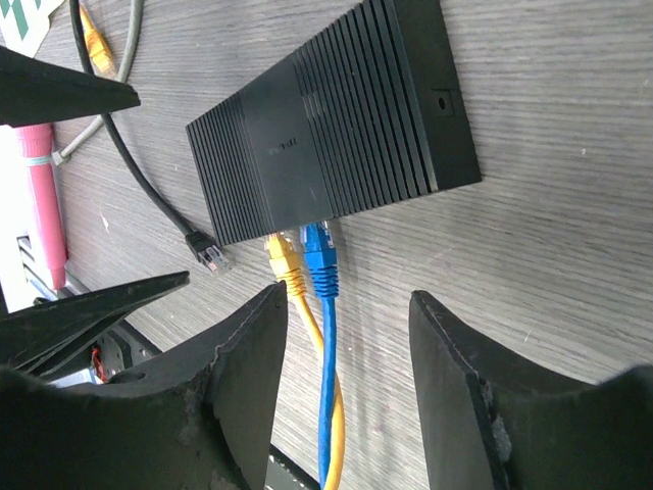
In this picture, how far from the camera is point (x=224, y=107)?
207 mm
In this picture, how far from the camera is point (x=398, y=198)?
147 mm
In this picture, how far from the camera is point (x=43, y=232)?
521 mm
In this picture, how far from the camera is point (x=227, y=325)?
108 mm
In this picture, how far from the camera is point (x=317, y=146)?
169 mm
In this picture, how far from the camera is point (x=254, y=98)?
189 mm
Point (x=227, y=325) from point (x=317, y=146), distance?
86 mm
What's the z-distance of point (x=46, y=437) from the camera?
40 mm
